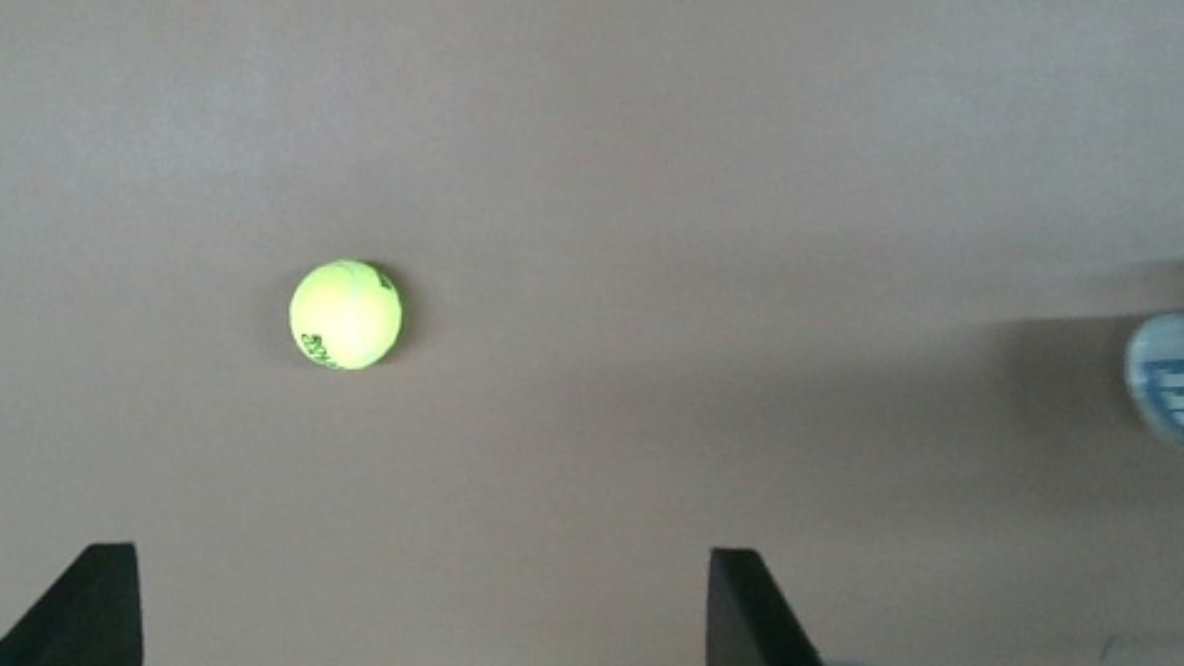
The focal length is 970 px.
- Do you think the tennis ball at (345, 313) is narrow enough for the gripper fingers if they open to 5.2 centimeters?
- No.
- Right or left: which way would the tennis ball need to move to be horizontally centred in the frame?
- Right.
